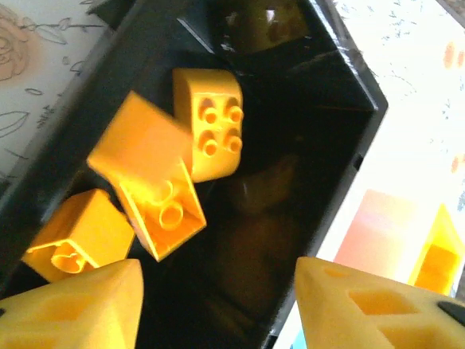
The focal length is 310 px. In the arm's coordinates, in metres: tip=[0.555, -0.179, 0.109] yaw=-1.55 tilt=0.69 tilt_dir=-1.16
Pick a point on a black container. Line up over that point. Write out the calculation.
Black container: at (220, 292)
Spot straight below the gripper: (136, 213)
Offset right in the picture ≈ 0.034 m
Offset up in the picture ≈ -0.046 m
Picture right, in the arm's axes = (cos(yaw), sin(yaw)) = (cos(-1.55), sin(-1.55)) = (0.021, -1.000)
Picture up, in the arm's axes = (-sin(yaw), cos(yaw)) = (1.000, 0.021)
Move = offset right * picture right + offset up * picture up = 0.034 * (0.021, -1.000) + (-0.046) * (1.000, 0.021) = (-0.045, -0.035) m
Goal = tip + move = (0.555, -0.179) + (-0.045, -0.035) = (0.510, -0.214) m
Length of the move = sqrt((-0.045)^2 + (-0.035)^2) = 0.057 m
Lined up to begin with (within 0.02 m)? 0.057 >= 0.02, so no
